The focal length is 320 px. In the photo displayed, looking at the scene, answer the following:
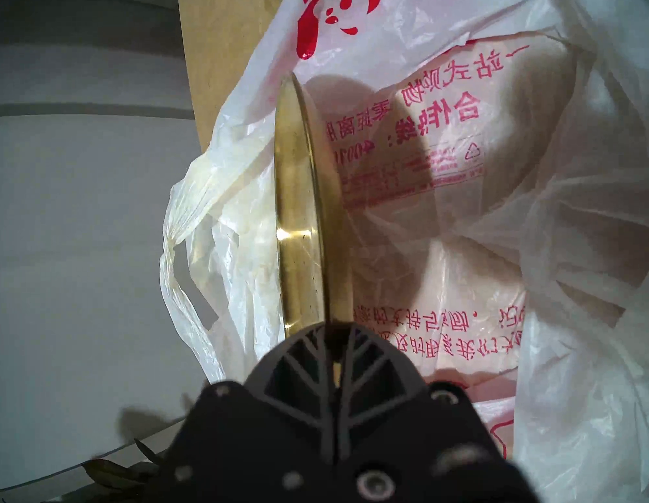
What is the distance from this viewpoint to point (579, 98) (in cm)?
13.2

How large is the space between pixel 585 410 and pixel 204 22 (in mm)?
527

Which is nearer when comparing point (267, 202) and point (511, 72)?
point (511, 72)

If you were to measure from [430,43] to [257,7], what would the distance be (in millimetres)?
224

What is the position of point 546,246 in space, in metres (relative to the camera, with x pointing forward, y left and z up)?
(0.145, -0.111, 0.002)

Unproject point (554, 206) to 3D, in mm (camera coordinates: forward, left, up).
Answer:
(142, -113, 22)

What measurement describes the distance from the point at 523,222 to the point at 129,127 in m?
1.54

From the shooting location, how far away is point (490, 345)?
19.4 centimetres

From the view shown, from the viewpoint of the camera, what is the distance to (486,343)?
19.5 centimetres

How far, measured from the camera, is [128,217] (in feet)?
4.18

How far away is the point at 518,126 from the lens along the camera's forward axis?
0.540 feet

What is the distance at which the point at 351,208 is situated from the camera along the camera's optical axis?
0.845 ft

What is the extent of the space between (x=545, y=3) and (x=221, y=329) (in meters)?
0.34

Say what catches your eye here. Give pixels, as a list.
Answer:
- tray (298, 210)

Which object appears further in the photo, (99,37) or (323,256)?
(99,37)

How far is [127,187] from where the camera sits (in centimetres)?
126.5

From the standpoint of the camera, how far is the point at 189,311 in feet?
0.96

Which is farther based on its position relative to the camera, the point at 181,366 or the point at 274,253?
the point at 181,366
